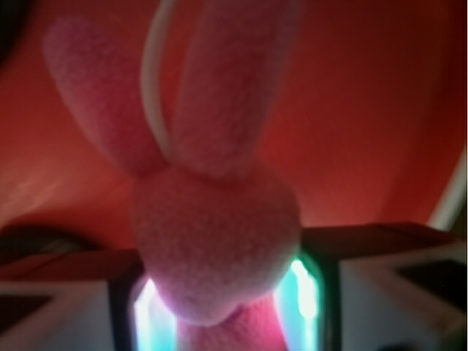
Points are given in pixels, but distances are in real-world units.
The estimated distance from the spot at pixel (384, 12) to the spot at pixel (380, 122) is 4.5 cm.
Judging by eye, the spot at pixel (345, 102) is 9.8 cm from the camera.
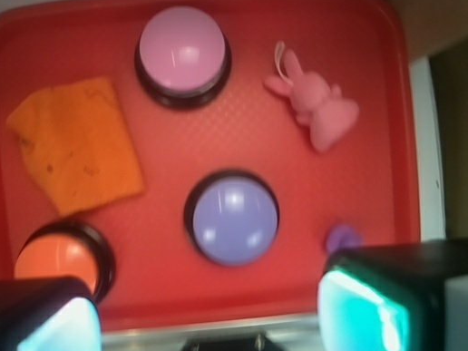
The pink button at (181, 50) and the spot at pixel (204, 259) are 18.3 cm apart.
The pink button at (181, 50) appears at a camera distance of 24.3 cm.
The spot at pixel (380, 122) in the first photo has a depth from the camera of 10.3 cm.
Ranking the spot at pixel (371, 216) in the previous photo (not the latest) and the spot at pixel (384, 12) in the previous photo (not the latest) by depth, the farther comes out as the spot at pixel (371, 216) in the previous photo (not the latest).
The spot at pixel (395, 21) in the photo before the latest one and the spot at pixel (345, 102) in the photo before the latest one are 3.6 cm apart.
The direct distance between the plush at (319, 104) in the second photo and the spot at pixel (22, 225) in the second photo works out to 28.6 cm.
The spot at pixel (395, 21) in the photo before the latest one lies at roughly 8.5 cm from the camera.
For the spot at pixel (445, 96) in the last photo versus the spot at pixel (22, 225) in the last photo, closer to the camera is the spot at pixel (22, 225) in the last photo.
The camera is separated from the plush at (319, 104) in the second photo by 26.0 cm.
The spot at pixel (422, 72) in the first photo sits 9.4 cm from the camera.
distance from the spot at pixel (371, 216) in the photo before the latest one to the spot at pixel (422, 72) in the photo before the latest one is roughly 7.2 cm
